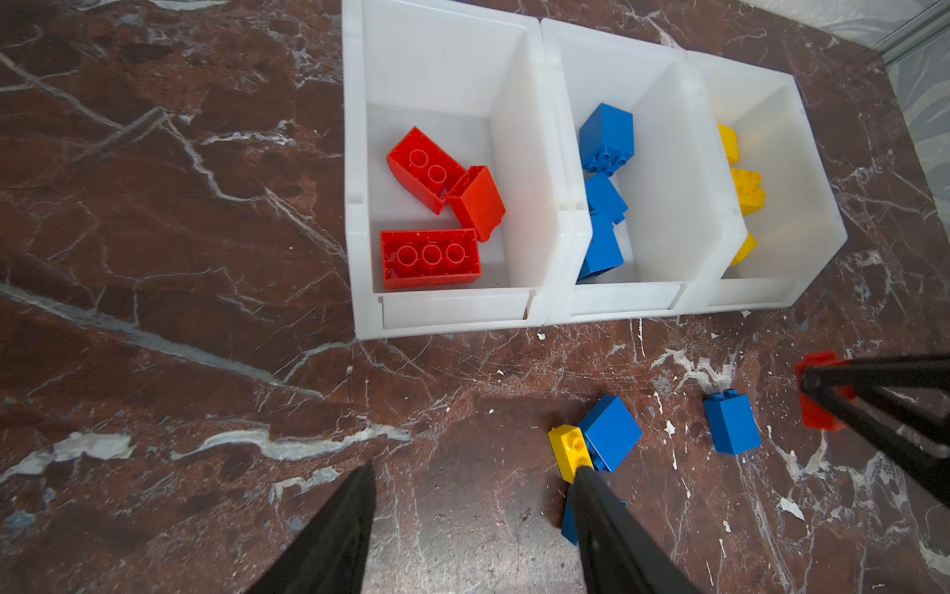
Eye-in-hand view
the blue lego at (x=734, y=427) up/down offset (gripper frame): Down 11.9 cm.
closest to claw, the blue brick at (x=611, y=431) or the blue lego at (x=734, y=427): The blue brick.
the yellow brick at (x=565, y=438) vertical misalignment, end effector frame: Down 9.1 cm.
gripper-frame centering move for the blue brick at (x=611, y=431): Right 9.8 cm / down 9.8 cm.
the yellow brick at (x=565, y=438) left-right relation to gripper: Right.
